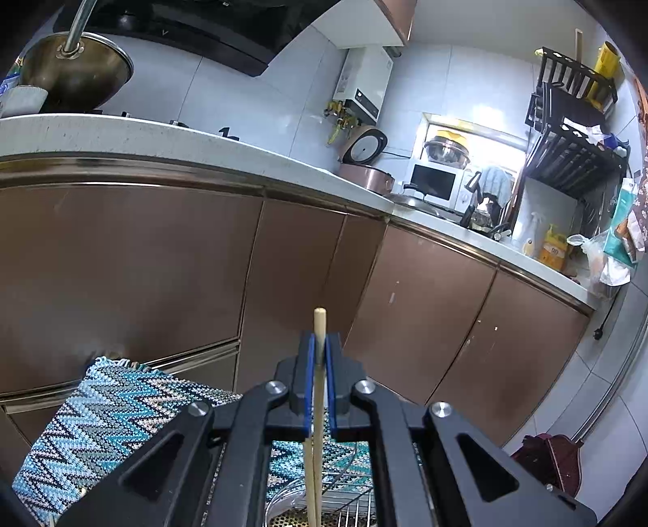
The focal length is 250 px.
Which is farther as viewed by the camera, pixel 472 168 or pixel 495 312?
pixel 472 168

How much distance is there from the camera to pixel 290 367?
90mm

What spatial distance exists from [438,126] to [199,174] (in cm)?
159.0

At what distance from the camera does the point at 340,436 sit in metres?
0.064

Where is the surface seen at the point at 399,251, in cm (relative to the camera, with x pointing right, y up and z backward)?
(29.2, 8.2, -88.8)

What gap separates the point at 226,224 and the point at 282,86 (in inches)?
36.09

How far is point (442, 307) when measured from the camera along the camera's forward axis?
0.808 m

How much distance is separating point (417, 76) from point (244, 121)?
4.083 feet

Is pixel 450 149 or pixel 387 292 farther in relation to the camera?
pixel 450 149

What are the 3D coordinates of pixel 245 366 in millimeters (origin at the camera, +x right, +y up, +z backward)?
(-187, -230, -568)

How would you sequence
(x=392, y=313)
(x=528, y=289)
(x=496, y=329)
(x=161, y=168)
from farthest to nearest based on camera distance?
(x=392, y=313) → (x=496, y=329) → (x=528, y=289) → (x=161, y=168)

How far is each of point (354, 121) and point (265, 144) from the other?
631 millimetres

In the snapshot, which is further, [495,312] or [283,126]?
[283,126]

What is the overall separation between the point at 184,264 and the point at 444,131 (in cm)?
146.3

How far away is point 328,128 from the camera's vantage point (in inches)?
48.04

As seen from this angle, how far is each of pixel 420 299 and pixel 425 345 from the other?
0.180 metres

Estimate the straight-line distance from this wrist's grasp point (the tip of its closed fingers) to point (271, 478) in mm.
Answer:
216

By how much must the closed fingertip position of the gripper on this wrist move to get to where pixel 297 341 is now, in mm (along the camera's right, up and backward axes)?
(-69, -172, -598)

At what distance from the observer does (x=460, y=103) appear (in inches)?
43.19

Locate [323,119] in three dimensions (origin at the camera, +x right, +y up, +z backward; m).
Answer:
(0.016, 0.837, -1.172)

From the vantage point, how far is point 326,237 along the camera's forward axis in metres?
0.632

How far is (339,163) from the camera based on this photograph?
1.414 m

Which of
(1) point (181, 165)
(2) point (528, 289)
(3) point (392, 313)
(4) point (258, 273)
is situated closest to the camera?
(1) point (181, 165)

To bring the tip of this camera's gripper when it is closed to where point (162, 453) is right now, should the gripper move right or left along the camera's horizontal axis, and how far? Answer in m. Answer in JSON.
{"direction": "left", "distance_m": 0.044}

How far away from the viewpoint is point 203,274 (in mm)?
382

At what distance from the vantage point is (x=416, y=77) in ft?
3.945

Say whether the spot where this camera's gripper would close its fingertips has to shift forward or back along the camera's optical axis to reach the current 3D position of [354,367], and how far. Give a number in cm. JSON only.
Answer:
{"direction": "back", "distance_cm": 4.0}
